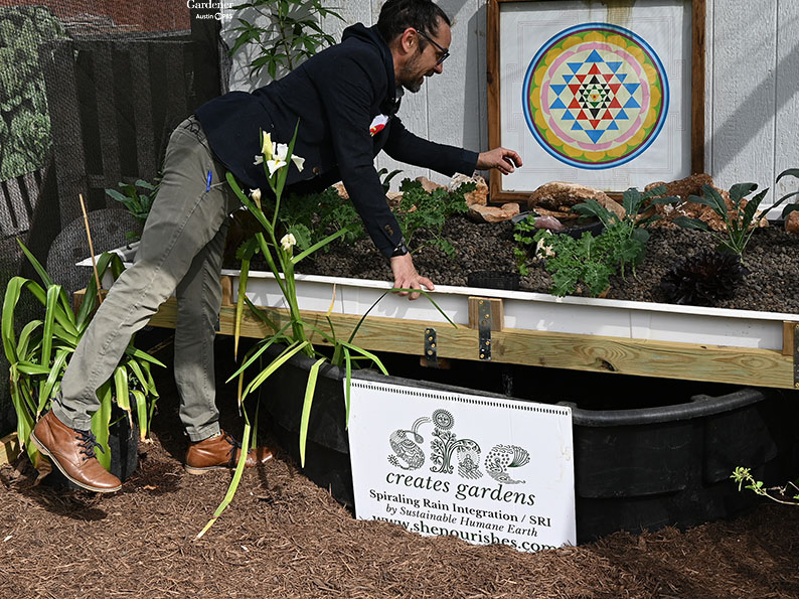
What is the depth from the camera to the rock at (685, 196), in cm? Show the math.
Edge pixels: (644, 187), (716, 187)
Actual size across the line of sight: about 28.3 cm
Size in pixels = 716 - 644 = 72 px
Focal length: about 930 px
Distance = focal length * actual size / size in pixels = 930 * 28.3 / 72 = 365.5 cm
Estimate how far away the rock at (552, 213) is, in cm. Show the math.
Edge pixels: (531, 210), (577, 217)
Actual size across the line of sight: about 18.4 cm
Size in pixels = sqrt((577 - 531)^2 + (217 - 210)^2) = 47 px
Distance = focal length * actual size / size in pixels = 930 * 18.4 / 47 = 364.1 cm
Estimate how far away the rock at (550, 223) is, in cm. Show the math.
Edge pixels: (534, 221), (564, 226)
Actual size across the line of sight: about 11.1 cm
Size in pixels = sqrt((564 - 534)^2 + (226 - 221)^2) = 30 px
Distance = focal length * actual size / size in pixels = 930 * 11.1 / 30 = 344.1 cm
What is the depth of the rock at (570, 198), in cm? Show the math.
Edge pixels: (528, 199), (624, 210)
Actual size across the line of sight: about 38.8 cm
Size in pixels = sqrt((624 - 528)^2 + (210 - 199)^2) = 97 px
Distance = focal length * actual size / size in pixels = 930 * 38.8 / 97 = 372.0 cm
